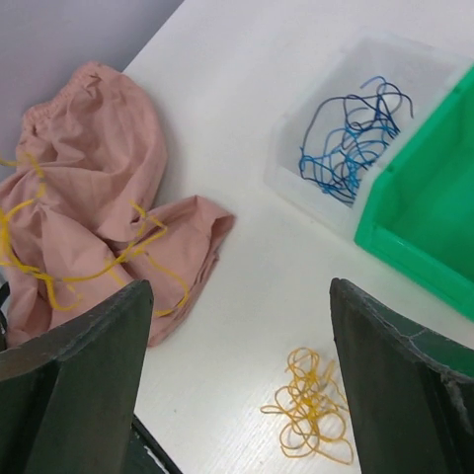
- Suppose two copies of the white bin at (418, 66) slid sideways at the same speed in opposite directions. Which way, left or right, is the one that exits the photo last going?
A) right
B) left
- B
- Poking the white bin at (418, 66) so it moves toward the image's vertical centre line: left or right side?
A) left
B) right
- B
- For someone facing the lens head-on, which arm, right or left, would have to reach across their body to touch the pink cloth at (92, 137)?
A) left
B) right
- A
